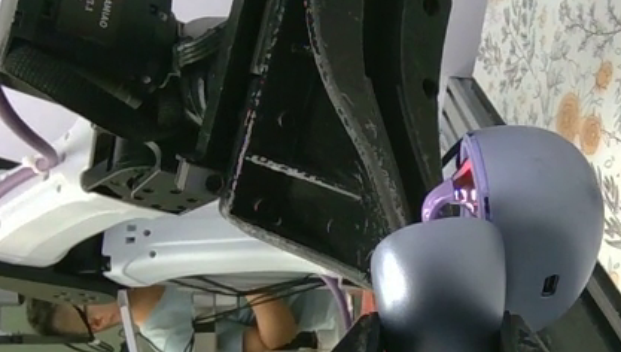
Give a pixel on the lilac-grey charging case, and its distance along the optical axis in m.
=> [448, 306], 0.114 meters
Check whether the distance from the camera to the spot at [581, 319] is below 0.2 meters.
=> No.
